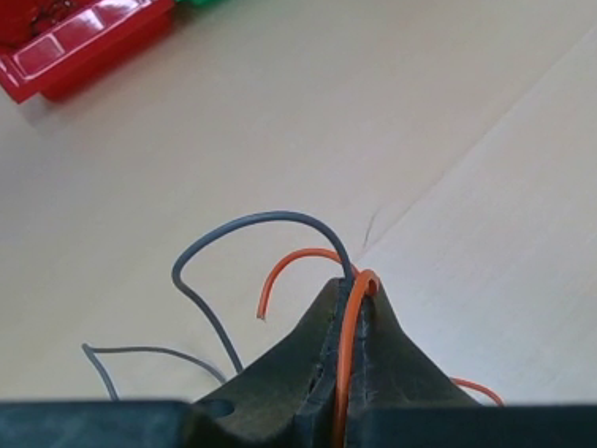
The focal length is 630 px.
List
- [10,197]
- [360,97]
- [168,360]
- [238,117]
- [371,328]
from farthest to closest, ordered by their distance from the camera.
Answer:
[10,197], [238,117], [360,97], [168,360], [371,328]

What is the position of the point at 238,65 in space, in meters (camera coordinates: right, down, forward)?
(-0.036, -0.098, 0.394)

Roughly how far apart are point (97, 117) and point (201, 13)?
0.104 m

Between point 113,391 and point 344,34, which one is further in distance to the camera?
point 344,34

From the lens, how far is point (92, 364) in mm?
301

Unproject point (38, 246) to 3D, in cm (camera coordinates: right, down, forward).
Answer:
(-14.4, 1.2, 36.9)

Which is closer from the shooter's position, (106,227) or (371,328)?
(371,328)

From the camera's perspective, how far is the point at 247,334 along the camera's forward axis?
275 mm

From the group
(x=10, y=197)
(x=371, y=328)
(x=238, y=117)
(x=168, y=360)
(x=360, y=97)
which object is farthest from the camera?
(x=10, y=197)

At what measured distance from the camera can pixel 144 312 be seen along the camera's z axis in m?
0.307

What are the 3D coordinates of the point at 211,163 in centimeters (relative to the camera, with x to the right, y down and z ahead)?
(-4.7, -3.3, 35.0)

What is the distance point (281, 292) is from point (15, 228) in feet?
0.629

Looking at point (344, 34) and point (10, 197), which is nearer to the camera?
point (344, 34)

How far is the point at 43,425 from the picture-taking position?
0.117ft

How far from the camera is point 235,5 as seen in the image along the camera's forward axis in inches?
17.18

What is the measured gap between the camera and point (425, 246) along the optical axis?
0.262 meters

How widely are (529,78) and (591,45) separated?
0.114 ft

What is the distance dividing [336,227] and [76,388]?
0.138 metres

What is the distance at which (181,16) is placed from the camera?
17.94 inches

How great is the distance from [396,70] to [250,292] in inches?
5.62

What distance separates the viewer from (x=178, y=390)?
0.273 m

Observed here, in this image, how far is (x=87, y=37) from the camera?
1.354 ft
